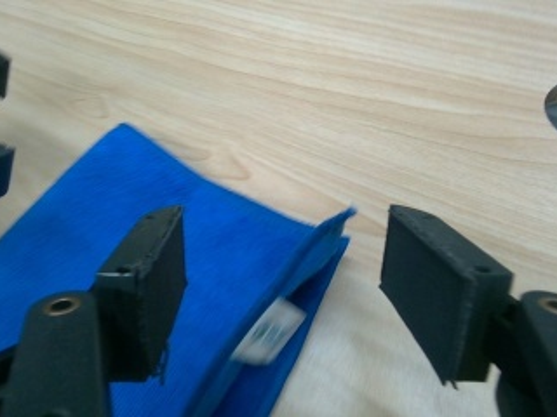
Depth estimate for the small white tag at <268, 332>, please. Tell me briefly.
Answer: Depth: 133 mm.
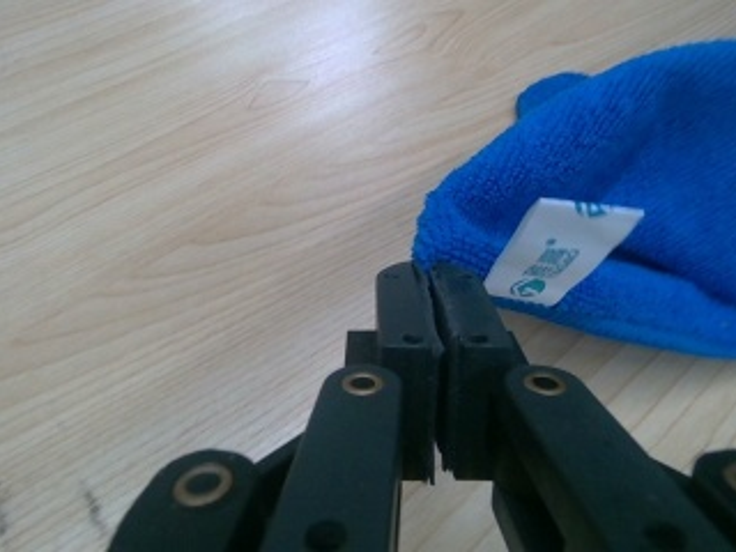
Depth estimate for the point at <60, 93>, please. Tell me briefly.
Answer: Depth: 225 mm.
